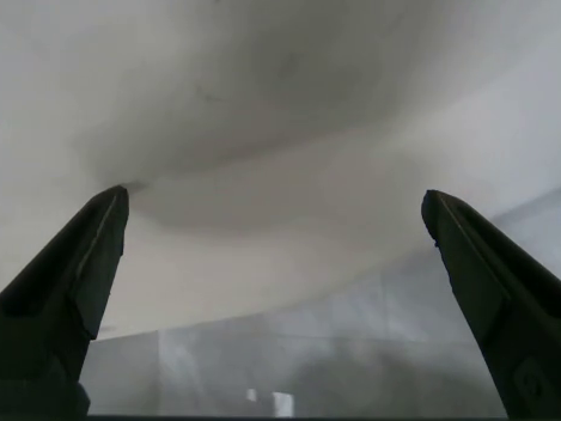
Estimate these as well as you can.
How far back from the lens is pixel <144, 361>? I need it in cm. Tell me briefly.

Measured from the camera, pixel <144, 361> is 88.1 cm away.

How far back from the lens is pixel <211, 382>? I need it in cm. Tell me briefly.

Measured from the camera, pixel <211, 382> is 88.9 cm away.

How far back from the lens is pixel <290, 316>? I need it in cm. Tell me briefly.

Measured from the camera, pixel <290, 316> is 80.5 cm away.

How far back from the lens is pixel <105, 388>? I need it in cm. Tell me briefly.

Measured from the camera, pixel <105, 388> is 79.5 cm away.

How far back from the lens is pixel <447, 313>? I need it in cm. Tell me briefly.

Measured from the camera, pixel <447, 313> is 66.0 cm away.

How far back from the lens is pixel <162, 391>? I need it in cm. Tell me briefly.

Measured from the camera, pixel <162, 391> is 91.2 cm away.

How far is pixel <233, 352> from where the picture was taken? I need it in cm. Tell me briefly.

In camera coordinates, pixel <233, 352> has a depth of 87.0 cm.

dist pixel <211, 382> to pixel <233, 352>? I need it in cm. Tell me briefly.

The distance of pixel <211, 382> from pixel <233, 352> is about 9.6 cm.

